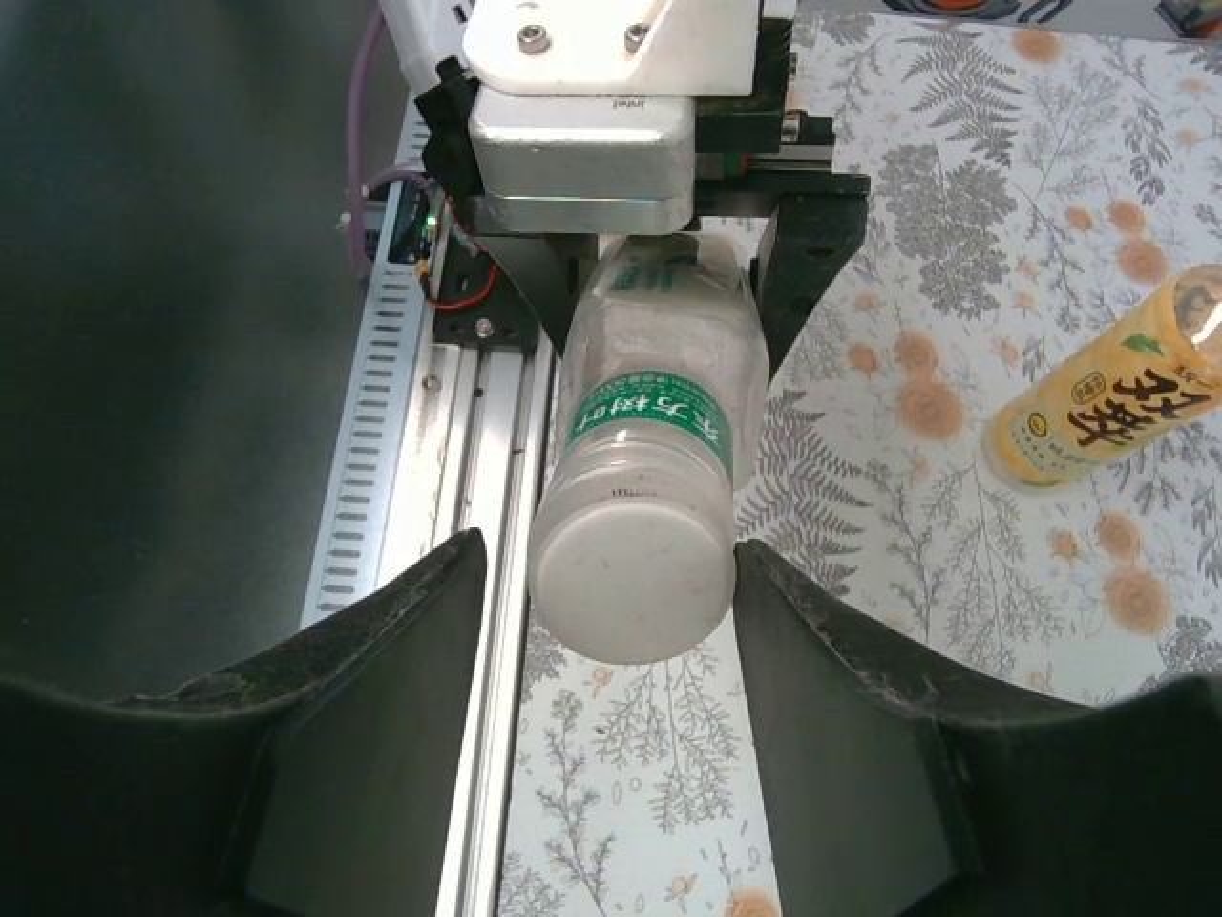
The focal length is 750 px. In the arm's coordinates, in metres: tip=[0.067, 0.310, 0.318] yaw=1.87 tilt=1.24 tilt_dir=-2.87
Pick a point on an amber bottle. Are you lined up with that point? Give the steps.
Amber bottle: at (1108, 402)
Where the gripper would land if it went straight down: (605, 552)
Error right in the image ~ 0.268 m
Error up in the image ~ 0.131 m
Image right, in the arm's axes = (cos(yaw), sin(yaw)) = (cos(1.87), sin(1.87)) = (-0.295, 0.956)
Image up, in the arm's axes = (-sin(yaw), cos(yaw)) = (-0.956, -0.295)
Move = error right * image right + error up * image up = 0.268 * (-0.295, 0.956) + 0.131 * (-0.956, -0.295) = (-0.204, 0.218) m
Target = tip + move = (0.067, 0.310) + (-0.204, 0.218) = (-0.137, 0.528) m
Distance to move = sqrt((-0.204)**2 + 0.218**2) = 0.299 m
Lined up (within 0.02 m)? 0.299 >= 0.02, so no
